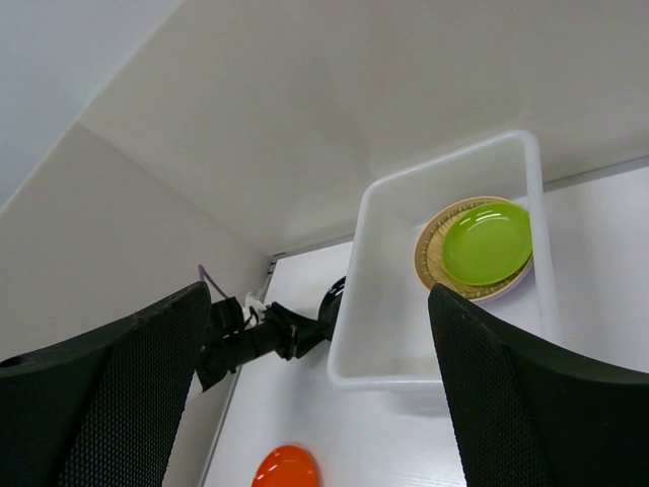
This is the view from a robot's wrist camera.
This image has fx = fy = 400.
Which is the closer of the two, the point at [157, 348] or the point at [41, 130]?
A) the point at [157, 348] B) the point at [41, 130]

A)

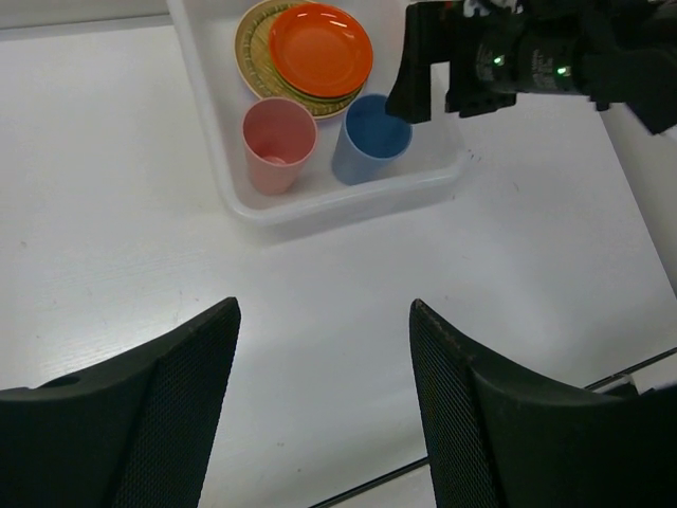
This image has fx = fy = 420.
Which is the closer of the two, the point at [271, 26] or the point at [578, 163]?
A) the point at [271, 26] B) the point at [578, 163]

A)

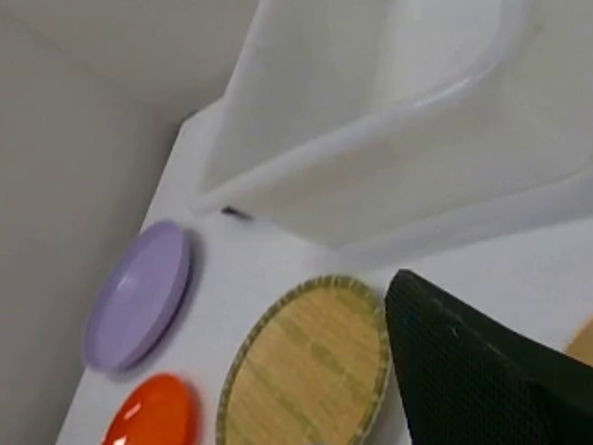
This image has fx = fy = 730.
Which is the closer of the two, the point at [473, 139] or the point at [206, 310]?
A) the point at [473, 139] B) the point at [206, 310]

A)

